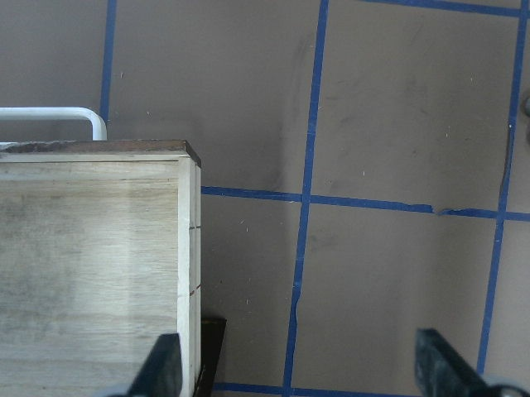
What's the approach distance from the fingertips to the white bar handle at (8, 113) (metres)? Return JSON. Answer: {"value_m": 0.162}
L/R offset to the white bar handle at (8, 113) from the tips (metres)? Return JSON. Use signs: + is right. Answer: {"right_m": -0.224}
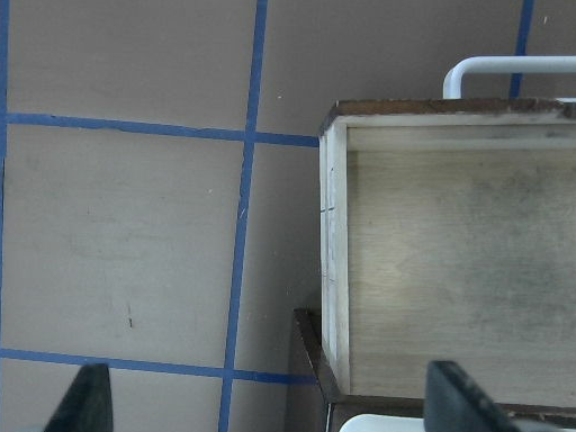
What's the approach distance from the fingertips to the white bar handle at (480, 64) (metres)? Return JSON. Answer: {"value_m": 0.223}
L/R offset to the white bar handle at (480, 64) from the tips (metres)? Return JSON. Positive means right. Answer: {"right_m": 0.151}
